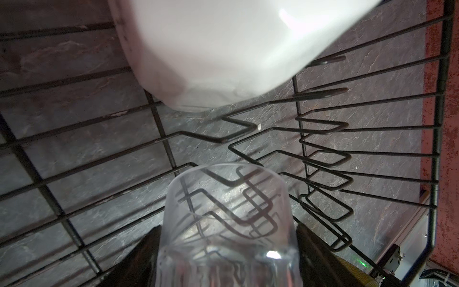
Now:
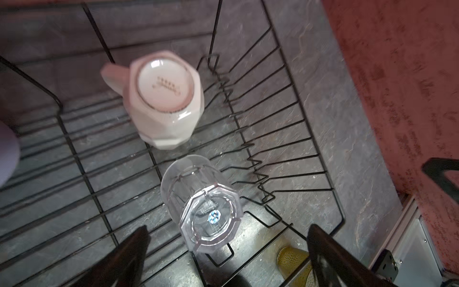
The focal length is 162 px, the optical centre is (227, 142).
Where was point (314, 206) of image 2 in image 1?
[348, 201]
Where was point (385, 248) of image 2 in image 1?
[394, 243]
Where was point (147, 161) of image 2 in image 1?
[147, 125]
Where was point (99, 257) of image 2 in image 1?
[64, 274]
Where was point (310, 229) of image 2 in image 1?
on the gripper
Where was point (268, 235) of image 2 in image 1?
hidden
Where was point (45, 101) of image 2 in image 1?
out of view
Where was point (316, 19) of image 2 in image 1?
out of view
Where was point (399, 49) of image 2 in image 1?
out of view
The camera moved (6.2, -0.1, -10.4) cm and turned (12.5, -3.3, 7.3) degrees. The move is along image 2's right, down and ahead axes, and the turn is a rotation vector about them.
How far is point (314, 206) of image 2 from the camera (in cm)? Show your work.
Same point in image 1: (348, 201)
Lens distortion: small
With the camera's turn undone = (348, 201) rotated by (-12.5, 3.3, -7.3) degrees = (387, 230)
Disparity in x = 387 - 314 = 73 px
Pixels from centre = 387 - 227 = 160 px
Depth = (focal length · move right - pixels from centre · move ahead) / disparity = (162 · 6.2 - 160 · (-10.4)) / 73 = (1004.4 - (-1664)) / 73 = 2668.4 / 73 = 36.6 cm
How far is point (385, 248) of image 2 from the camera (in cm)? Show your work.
Same point in image 1: (394, 243)
Lens distortion: small, but non-square pixels can throw off triangulation
Estimated depth ≈ 44.7 cm
